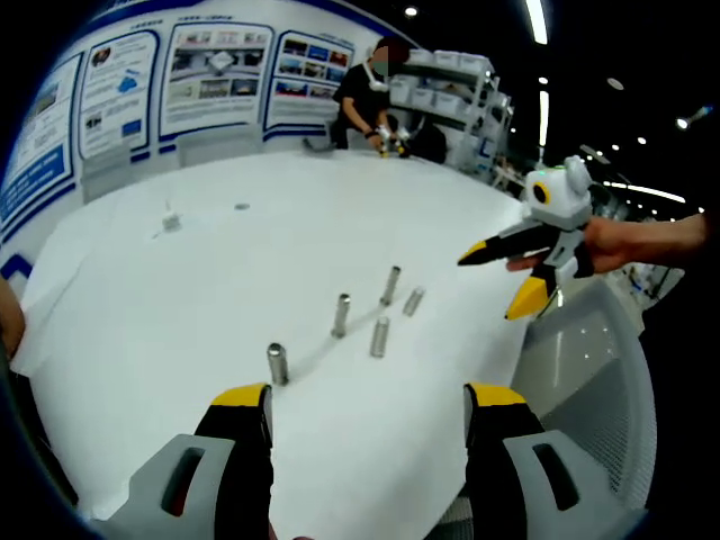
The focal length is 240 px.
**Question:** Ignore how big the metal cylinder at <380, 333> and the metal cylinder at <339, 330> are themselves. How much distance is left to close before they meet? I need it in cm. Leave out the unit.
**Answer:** 3.1

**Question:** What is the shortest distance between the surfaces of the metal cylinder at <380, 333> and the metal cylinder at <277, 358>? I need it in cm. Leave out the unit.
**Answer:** 9.3

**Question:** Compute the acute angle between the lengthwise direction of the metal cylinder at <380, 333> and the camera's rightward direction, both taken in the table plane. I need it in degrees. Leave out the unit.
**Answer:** 77

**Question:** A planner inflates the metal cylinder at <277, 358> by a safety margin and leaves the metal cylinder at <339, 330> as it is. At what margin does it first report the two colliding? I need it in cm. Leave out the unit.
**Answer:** 7.3

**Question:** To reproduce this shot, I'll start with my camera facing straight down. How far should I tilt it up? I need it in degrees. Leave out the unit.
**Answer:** 54

